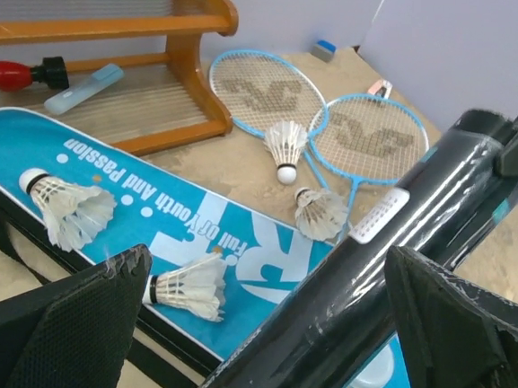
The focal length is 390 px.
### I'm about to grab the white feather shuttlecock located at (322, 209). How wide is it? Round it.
0.07 m.

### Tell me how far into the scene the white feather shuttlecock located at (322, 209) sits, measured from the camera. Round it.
0.50 m.

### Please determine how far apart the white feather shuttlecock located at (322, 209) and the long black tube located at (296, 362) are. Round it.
0.30 m.

